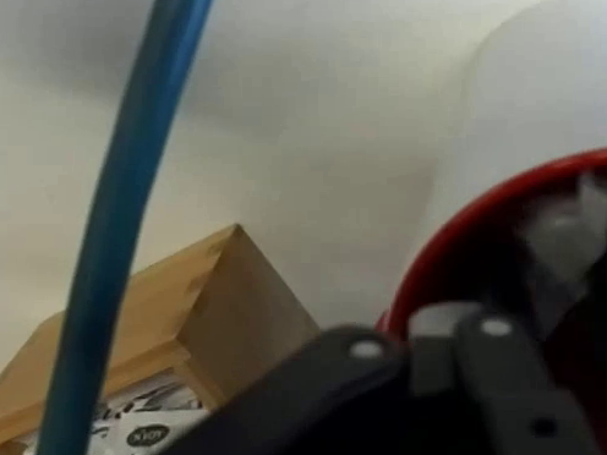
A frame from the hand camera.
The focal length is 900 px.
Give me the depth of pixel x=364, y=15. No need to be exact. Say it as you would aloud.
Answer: twenty-four centimetres
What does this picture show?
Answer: A close-up from a gripper camera shows dark gripper fingers at a red, round-rimmed container, with a wooden box of packets and a blue tube also in view.
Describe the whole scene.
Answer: Dark gripper fingers reach in from the bottom of the picture beside a red, round-rimmed container with something pale and blurry inside it. On the left is a light wooden box holding white packets, with a blue tube crossing in front of it. The background is a plain, pale surface.
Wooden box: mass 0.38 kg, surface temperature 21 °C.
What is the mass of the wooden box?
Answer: 0.38 kg
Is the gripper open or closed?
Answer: It looks nearly closed.
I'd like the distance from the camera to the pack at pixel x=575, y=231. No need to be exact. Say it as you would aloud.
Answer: sixteen centimetres
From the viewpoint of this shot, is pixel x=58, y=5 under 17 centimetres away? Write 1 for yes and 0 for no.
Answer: 0
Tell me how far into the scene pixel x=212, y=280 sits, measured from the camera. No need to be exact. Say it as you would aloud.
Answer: twenty-seven centimetres
